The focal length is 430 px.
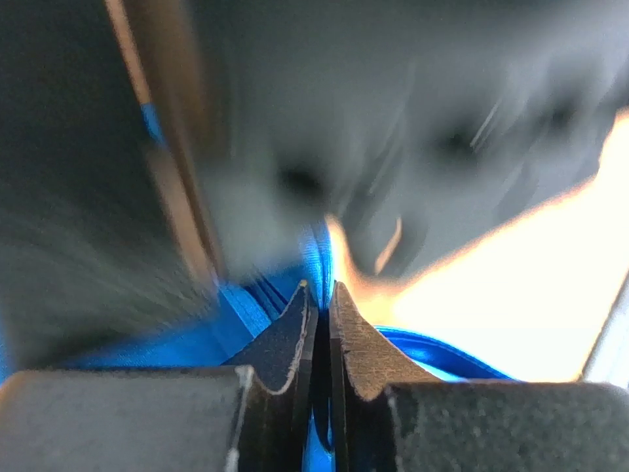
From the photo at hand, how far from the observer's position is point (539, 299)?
26.4cm

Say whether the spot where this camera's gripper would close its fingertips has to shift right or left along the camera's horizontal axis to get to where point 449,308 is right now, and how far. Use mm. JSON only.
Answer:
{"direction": "right", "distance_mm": 69}

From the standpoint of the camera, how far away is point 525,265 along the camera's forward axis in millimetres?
264

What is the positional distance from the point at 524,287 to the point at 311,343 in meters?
0.210

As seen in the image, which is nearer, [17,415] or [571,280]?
[17,415]

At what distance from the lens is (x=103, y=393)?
3.2 centimetres

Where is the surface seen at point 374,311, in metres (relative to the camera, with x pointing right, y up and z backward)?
(0.028, -0.036, -0.200)

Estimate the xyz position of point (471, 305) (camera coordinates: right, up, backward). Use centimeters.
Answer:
(8.7, -3.8, -23.2)

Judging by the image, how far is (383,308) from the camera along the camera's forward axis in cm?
20.3

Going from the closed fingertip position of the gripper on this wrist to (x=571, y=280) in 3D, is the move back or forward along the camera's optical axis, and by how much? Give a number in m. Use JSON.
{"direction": "forward", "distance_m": 0.136}

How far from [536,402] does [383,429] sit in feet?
0.039

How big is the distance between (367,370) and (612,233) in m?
0.339

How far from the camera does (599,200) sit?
32.7 centimetres

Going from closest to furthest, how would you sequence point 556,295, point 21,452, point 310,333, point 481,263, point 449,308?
point 21,452
point 310,333
point 449,308
point 481,263
point 556,295

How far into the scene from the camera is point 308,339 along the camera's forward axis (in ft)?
0.312

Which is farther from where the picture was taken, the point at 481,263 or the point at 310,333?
the point at 481,263

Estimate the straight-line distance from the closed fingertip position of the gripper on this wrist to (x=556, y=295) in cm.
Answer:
20.1

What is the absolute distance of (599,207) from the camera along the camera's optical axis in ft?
1.064

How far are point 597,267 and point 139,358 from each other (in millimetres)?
315

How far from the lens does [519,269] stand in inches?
10.22

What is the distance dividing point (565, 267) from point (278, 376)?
27.7 centimetres

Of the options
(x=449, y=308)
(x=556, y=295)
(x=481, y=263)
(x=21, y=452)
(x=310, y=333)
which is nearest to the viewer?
(x=21, y=452)

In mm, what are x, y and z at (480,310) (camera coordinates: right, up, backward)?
(93, -42, -235)

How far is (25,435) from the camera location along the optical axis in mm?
30

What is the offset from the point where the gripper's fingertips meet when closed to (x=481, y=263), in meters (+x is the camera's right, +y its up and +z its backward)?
(0.094, 0.004, -0.095)

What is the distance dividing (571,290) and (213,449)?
31.3 centimetres

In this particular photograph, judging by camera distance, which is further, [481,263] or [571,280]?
[571,280]
